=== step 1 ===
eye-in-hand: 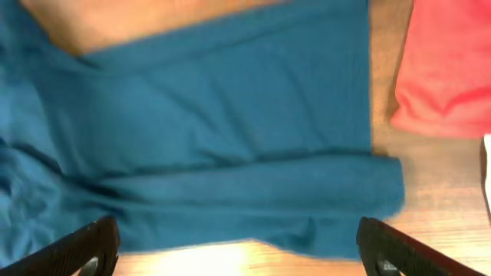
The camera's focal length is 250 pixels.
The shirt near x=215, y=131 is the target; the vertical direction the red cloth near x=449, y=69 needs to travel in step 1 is down.
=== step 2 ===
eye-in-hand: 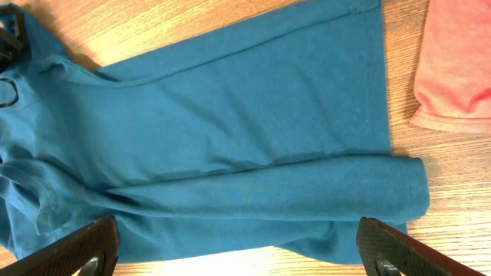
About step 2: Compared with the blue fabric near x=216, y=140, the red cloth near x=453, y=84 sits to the right in the photo.
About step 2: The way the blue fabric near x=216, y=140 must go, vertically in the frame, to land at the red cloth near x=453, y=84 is up.
